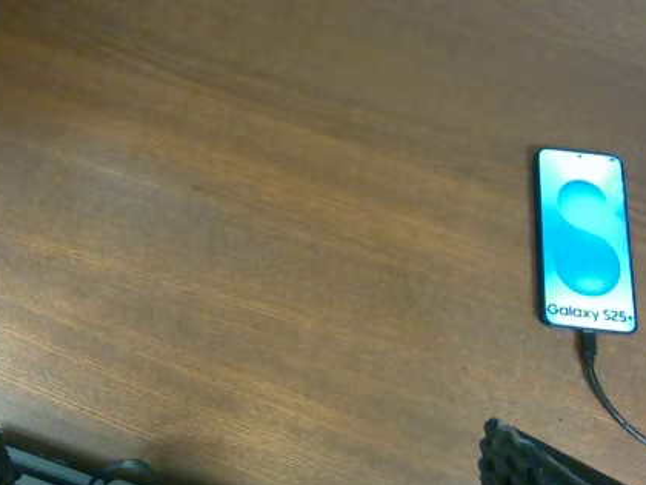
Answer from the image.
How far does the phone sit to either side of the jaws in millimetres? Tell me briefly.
273 millimeters to the right, more or less.
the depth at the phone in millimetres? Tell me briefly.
Somewhere near 404 millimeters.
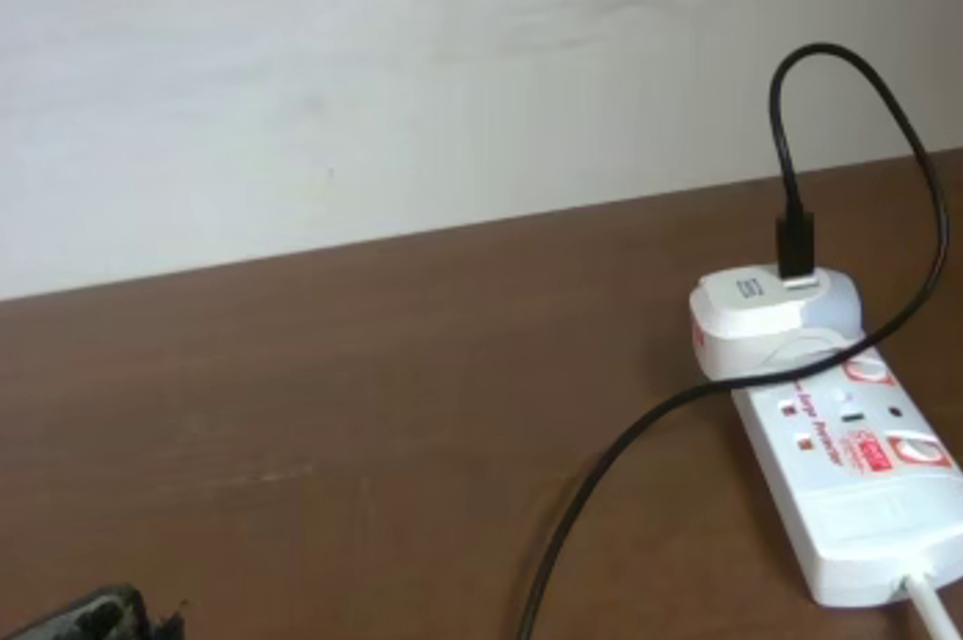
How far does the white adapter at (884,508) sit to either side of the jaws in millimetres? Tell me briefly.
100 millimeters to the right, more or less.
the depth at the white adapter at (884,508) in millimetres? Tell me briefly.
Somewhere near 306 millimeters.
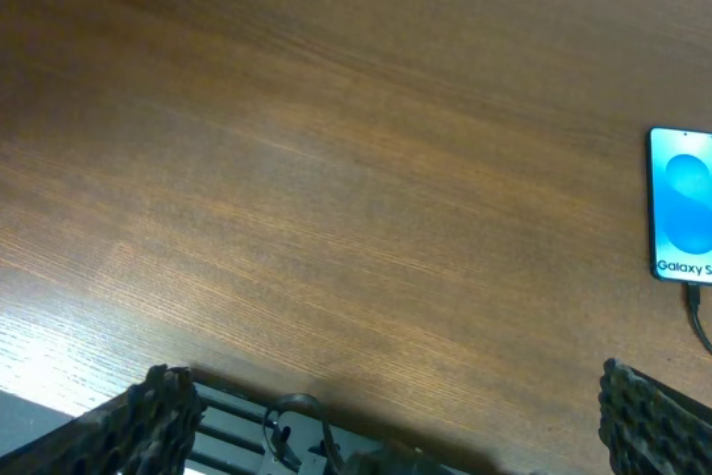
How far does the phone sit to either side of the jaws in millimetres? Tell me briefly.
282 millimeters to the right, more or less.
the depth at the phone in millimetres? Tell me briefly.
Somewhere near 421 millimeters.
